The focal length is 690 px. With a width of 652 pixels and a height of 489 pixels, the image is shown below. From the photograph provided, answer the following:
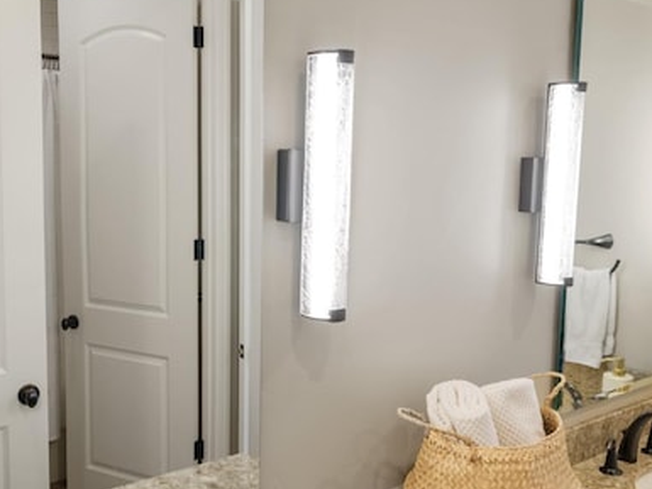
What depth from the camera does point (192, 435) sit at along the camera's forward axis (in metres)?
1.20

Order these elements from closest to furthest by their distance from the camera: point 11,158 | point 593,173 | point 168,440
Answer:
1. point 11,158
2. point 168,440
3. point 593,173

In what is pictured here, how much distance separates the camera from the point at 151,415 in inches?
45.8

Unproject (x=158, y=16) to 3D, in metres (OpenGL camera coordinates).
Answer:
(-0.27, 0.37, -1.08)

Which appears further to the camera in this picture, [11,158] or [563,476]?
[563,476]

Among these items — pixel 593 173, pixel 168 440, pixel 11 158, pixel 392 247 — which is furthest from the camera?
pixel 593 173

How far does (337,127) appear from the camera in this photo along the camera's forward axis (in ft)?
3.92

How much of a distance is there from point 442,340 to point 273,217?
1.77 feet

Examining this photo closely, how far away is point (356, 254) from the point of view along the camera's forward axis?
1.36 metres

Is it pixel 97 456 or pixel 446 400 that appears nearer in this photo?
pixel 97 456

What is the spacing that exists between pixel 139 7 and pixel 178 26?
69 millimetres

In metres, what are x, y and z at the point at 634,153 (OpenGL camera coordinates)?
(0.85, 0.25, -1.96)

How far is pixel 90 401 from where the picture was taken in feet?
3.56

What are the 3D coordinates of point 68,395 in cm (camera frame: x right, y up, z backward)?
(-40, -23, -106)

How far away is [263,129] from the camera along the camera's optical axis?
3.91 feet

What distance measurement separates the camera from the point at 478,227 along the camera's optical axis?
158cm

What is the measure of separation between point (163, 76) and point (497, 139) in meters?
0.81

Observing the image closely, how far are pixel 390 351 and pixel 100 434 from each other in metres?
0.61

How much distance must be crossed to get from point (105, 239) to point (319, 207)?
367 mm

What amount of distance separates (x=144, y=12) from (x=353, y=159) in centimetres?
48

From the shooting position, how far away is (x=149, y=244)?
1.13 m

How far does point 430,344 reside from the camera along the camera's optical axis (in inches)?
59.7

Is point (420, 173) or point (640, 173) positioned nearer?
point (420, 173)
